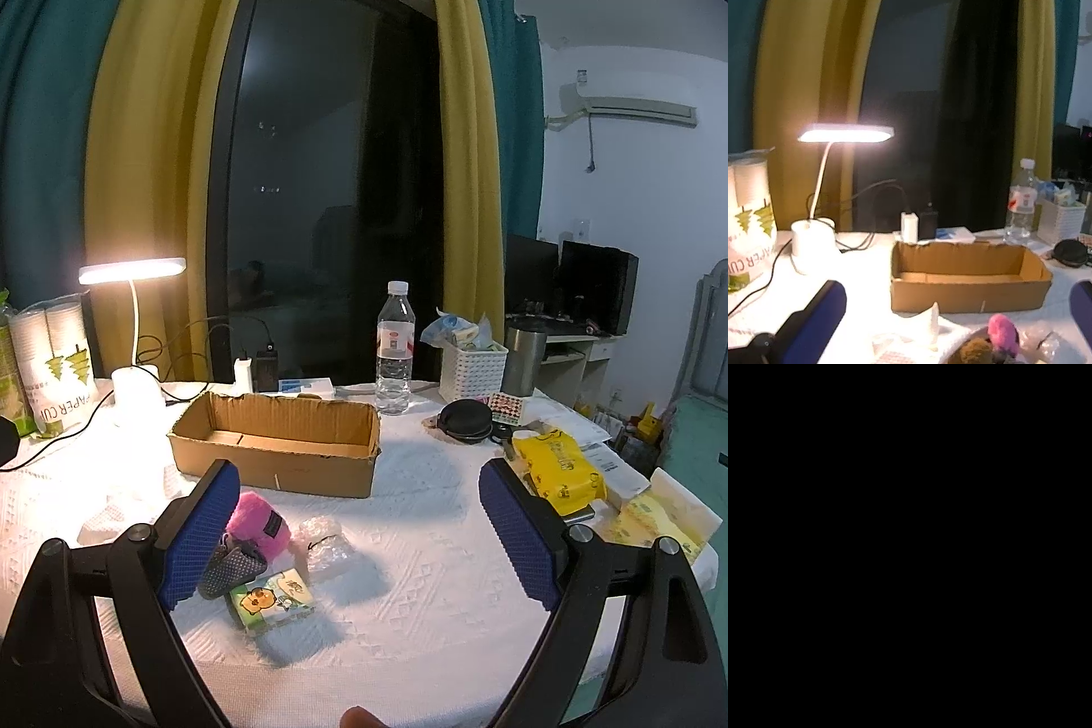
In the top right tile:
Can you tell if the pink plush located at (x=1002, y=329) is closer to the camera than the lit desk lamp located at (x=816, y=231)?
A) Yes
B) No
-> A)
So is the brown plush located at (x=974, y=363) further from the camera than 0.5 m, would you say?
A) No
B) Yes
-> A)
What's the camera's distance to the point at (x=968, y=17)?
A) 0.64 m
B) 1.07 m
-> B)
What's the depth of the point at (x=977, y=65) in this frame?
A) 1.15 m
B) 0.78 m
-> A)
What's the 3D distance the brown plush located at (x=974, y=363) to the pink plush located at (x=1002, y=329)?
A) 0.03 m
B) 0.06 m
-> B)
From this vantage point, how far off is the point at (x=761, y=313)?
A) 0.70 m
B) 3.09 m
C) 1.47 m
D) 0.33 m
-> D)
